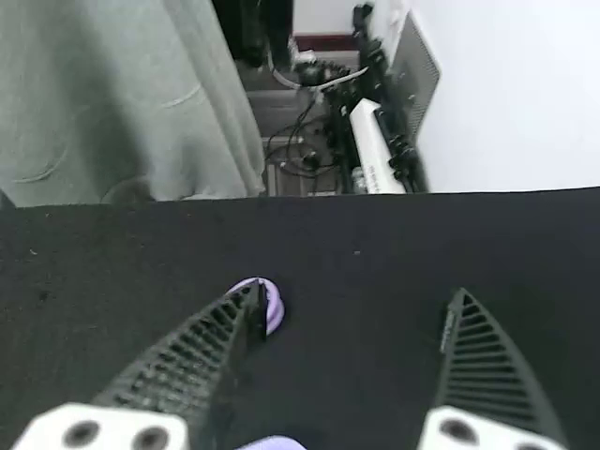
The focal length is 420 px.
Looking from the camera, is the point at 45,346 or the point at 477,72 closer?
the point at 45,346

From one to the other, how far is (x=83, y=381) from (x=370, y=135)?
92.0 cm

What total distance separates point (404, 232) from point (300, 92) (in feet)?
3.960

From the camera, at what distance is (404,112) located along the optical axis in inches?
43.16

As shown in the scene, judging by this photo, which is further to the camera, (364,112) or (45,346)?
(364,112)

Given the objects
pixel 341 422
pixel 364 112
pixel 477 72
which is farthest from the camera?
pixel 364 112

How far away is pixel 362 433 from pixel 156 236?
0.191 meters

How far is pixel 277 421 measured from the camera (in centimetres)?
24.9

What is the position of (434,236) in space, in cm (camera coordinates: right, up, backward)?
(10.1, -1.3, -30.7)

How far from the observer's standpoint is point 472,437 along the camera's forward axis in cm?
7.2

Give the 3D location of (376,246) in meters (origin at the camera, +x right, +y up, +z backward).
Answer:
(0.059, -0.020, -0.304)

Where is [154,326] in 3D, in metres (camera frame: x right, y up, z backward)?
(-0.092, -0.070, -0.279)

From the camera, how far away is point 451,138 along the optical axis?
0.863 m

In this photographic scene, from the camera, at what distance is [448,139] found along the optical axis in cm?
87.2

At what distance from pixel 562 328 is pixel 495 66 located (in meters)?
0.537

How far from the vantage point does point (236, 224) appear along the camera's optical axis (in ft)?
1.035

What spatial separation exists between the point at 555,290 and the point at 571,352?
0.041 m

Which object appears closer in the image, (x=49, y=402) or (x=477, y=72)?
(x=49, y=402)

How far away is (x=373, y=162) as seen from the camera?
103.1 centimetres

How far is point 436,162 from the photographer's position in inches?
36.96

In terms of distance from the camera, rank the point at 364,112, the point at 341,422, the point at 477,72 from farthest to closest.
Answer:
the point at 364,112 → the point at 477,72 → the point at 341,422

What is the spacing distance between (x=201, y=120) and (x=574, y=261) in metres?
0.489

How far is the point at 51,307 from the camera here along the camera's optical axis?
11.32 inches
